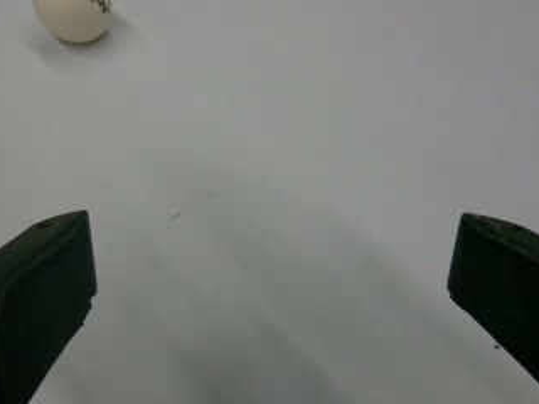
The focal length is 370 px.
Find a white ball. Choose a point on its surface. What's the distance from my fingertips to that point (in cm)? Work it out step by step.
Where the fingertips would meet: at (269, 223), depth ≈ 11.2 cm
White ball: at (76, 19), depth ≈ 18.7 cm
Ahead = object depth − fingertip depth = 18.7 − 11.2 = 7.5 cm
Right of the fingertips ≈ -9.3 cm
Down from the fingertips ≈ -10.0 cm
Total distance = √(ahead² + right² + down²) = √(7.5² + (-9.3)² + (-10.0)²) = 15.6 cm
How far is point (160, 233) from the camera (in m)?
0.155
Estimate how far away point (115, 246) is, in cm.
15.0
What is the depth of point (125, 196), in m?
0.162
